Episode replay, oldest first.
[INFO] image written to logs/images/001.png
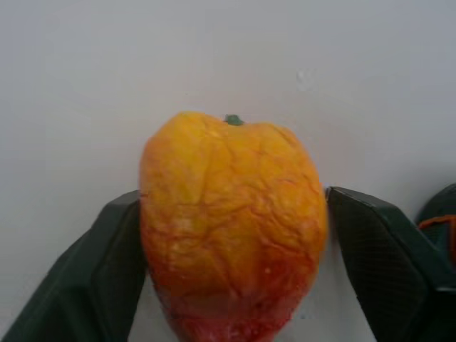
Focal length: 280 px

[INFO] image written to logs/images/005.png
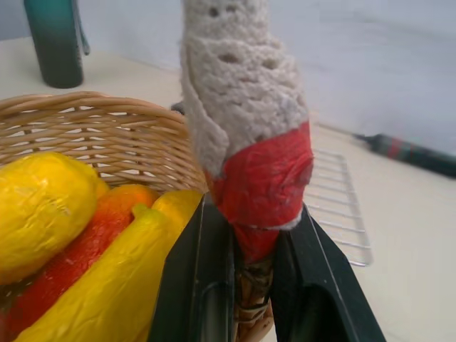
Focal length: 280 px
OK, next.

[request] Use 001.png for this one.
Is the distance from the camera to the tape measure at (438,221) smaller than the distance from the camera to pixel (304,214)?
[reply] nope
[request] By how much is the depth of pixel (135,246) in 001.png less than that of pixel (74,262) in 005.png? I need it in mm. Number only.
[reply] 76
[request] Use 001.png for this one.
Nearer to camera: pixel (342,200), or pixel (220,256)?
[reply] pixel (220,256)
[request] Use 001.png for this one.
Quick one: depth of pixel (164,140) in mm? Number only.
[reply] 72
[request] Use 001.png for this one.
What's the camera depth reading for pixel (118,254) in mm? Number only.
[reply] 64
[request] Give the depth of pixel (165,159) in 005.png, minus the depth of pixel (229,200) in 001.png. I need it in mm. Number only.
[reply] 158
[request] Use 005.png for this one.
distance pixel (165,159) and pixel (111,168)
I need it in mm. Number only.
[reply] 46
